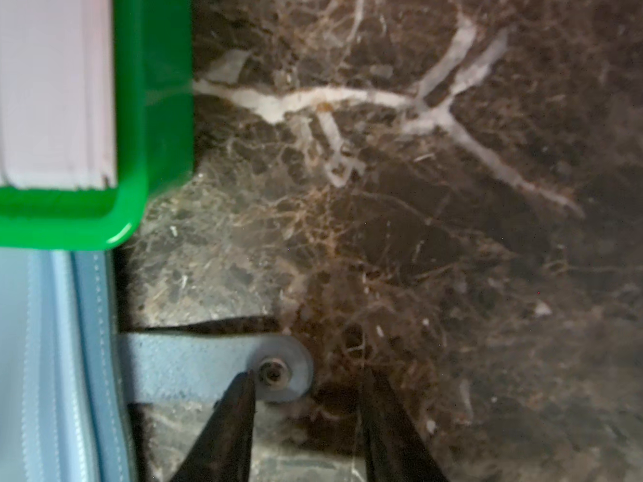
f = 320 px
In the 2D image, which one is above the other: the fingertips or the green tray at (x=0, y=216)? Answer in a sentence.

The green tray at (x=0, y=216) appears above the fingertips in the 2D image.

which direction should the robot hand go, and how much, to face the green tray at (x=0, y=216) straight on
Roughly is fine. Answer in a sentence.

Jog 0.06 m left and 0.06 m up.

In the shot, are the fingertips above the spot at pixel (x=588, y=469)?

Yes.

